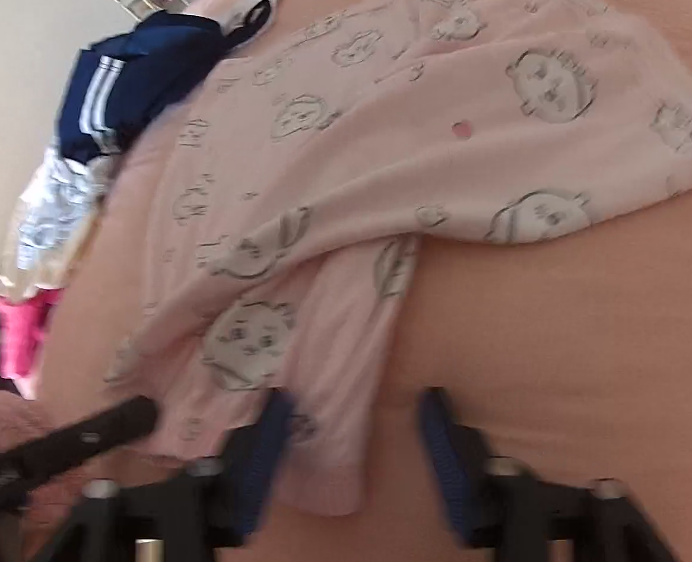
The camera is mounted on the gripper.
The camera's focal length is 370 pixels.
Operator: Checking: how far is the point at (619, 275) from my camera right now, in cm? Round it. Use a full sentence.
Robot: The point at (619, 275) sits 9 cm from the camera.
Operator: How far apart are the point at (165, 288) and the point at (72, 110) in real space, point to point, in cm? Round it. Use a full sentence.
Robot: Measured point to point, the point at (165, 288) and the point at (72, 110) are 32 cm apart.
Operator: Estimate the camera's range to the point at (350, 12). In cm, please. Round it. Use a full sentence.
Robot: From the lens, the point at (350, 12) is about 25 cm away.
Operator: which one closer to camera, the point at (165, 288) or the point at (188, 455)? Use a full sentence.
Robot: Between the point at (165, 288) and the point at (188, 455), the one more in the foreground is the point at (188, 455).
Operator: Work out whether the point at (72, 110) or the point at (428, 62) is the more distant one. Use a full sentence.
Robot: Of the point at (72, 110) and the point at (428, 62), the camera is farther from the point at (72, 110).
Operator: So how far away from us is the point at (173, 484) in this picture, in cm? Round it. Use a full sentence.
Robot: The depth of the point at (173, 484) is 7 cm.
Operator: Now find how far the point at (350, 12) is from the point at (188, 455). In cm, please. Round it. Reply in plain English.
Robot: Straight-line distance, the point at (188, 455) to the point at (350, 12): 33 cm.
